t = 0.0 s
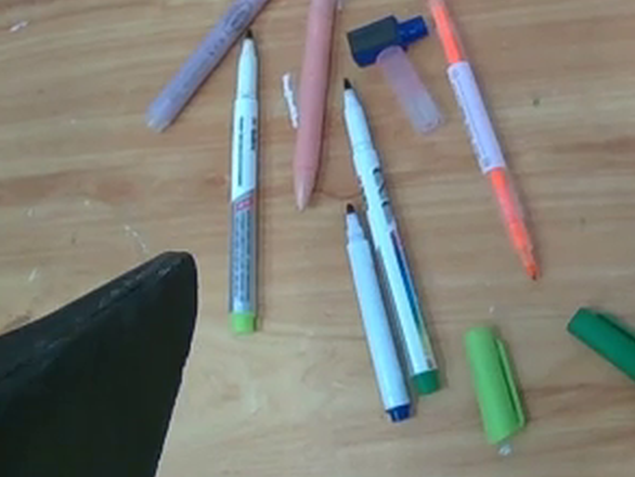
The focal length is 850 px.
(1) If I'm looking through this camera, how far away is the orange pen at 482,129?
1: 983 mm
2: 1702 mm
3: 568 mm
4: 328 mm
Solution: 4
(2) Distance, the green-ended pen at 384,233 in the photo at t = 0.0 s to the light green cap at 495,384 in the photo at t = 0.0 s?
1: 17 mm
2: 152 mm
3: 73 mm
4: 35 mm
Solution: 3
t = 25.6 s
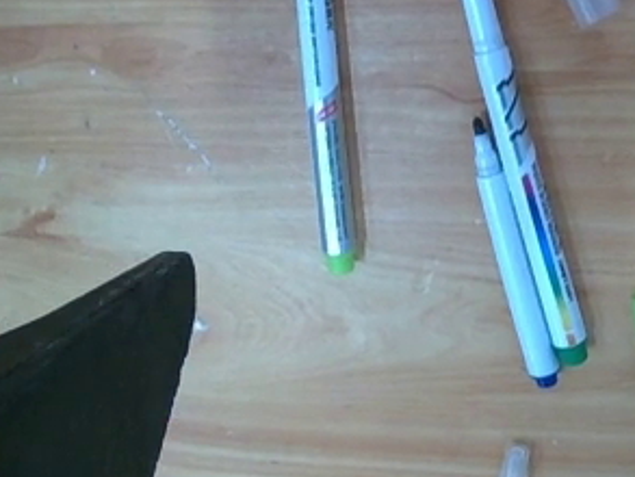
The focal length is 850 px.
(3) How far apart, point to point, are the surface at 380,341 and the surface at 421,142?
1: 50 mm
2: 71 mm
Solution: 2
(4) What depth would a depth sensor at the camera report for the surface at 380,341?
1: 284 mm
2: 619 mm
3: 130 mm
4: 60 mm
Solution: 1
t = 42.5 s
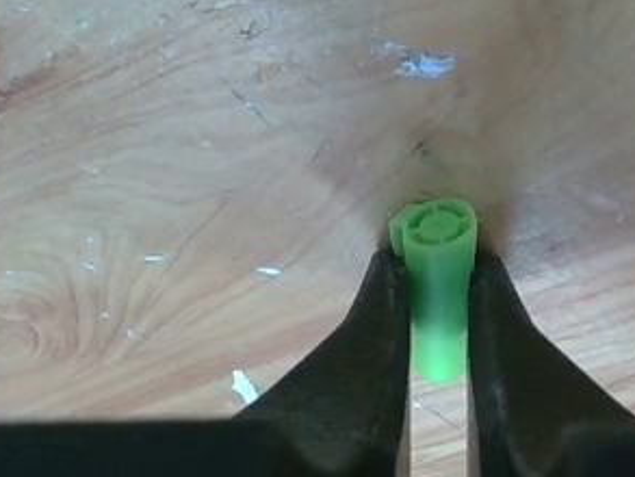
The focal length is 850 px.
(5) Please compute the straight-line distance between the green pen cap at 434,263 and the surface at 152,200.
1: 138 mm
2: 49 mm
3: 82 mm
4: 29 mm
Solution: 2
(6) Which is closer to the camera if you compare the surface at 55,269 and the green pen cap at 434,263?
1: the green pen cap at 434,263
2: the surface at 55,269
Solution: 1
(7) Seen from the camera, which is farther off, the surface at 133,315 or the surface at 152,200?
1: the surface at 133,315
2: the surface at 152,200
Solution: 1
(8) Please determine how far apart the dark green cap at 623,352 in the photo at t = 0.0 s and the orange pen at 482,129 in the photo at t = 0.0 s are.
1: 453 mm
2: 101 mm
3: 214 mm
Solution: 2
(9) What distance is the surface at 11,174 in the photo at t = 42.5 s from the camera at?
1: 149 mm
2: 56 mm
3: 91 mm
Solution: 1
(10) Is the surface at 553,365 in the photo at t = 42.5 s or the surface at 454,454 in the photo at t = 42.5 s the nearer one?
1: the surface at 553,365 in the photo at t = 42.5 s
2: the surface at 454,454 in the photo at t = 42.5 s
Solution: 1
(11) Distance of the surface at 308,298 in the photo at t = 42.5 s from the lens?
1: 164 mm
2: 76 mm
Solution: 1
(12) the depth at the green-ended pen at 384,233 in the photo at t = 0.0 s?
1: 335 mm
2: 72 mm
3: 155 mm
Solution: 1
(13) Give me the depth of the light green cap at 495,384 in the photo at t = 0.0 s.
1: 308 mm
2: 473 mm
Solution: 1
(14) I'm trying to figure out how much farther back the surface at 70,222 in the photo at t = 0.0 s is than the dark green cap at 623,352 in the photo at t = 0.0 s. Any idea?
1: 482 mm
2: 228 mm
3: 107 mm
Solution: 3
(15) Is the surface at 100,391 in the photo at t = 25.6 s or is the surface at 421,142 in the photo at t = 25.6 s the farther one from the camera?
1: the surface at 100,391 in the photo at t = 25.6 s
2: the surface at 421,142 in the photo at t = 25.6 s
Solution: 2
